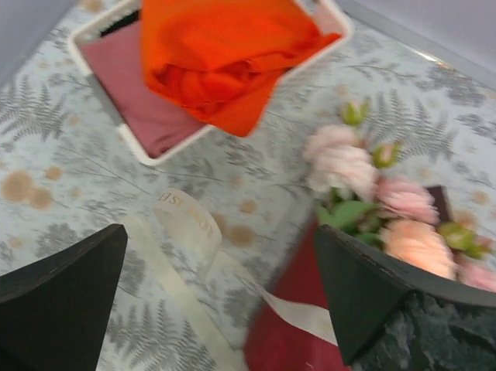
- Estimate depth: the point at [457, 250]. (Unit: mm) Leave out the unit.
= 365
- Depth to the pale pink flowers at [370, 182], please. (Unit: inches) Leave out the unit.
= 14.0
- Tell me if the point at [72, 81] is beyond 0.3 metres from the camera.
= Yep.
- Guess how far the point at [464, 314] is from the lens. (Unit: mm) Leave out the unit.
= 60
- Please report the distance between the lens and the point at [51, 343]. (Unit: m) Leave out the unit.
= 0.081
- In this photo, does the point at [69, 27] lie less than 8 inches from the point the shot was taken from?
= Nope.
